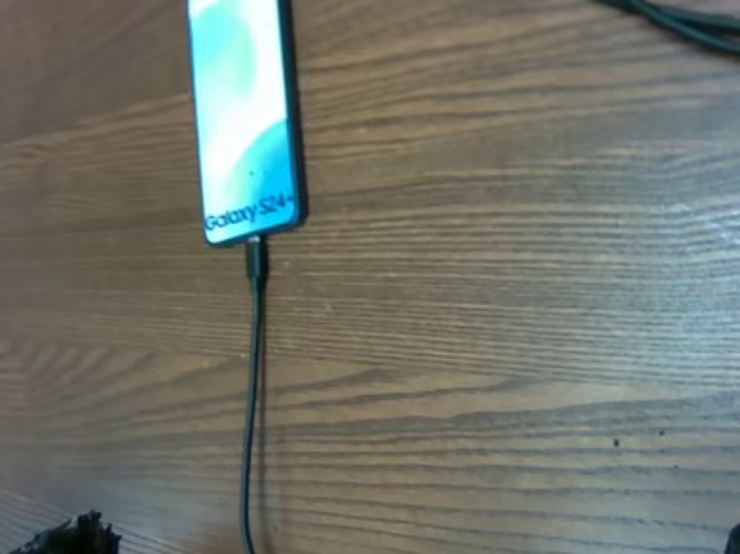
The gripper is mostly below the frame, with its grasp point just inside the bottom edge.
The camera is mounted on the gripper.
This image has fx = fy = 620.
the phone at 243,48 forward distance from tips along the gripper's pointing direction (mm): 305
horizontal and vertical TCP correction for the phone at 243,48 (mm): 104 left, then 71 up
